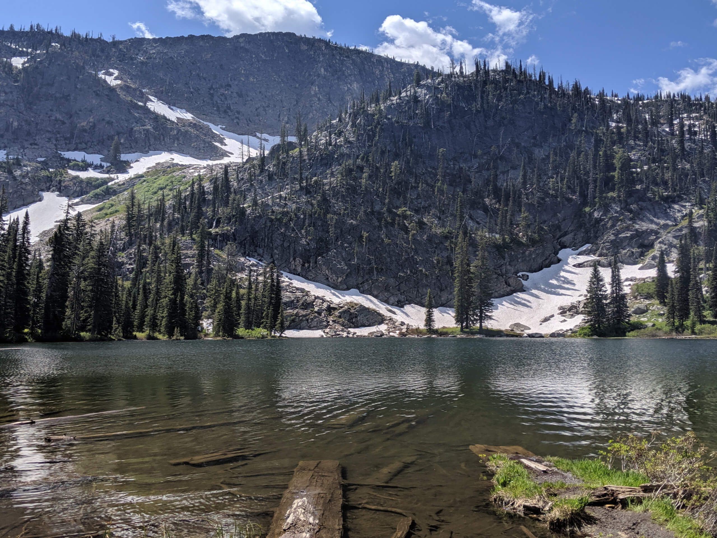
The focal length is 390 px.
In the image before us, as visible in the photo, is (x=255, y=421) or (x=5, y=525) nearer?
(x=5, y=525)

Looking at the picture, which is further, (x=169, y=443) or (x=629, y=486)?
(x=169, y=443)

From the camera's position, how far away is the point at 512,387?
32.7m

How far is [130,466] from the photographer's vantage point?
13477mm

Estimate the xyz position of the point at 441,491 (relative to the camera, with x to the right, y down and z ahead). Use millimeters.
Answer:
(2547, 6849, 12102)

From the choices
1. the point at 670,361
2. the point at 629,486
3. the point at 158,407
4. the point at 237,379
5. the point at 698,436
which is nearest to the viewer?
the point at 629,486

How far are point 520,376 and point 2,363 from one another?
2107 inches

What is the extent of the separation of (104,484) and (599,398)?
1195 inches

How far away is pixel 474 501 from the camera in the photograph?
11508mm

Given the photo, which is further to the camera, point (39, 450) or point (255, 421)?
point (255, 421)

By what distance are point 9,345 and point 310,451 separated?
245ft

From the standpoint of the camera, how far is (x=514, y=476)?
1264 centimetres

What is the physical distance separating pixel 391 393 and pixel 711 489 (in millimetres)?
20350

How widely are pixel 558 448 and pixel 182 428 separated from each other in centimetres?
1700

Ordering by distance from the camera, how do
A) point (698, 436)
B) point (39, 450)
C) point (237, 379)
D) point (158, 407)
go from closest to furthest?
point (39, 450), point (698, 436), point (158, 407), point (237, 379)

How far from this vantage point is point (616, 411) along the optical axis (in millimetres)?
24328

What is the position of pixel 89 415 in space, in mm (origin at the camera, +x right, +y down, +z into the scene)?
(-14048, 7642, 20531)

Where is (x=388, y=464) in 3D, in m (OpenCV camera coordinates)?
(1.09, 7.15, 14.40)

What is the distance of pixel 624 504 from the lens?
35.2 ft

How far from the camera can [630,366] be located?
46.8m

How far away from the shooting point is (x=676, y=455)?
11.9m

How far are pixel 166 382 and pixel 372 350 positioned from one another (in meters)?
43.9

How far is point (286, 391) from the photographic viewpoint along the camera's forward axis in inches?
1135
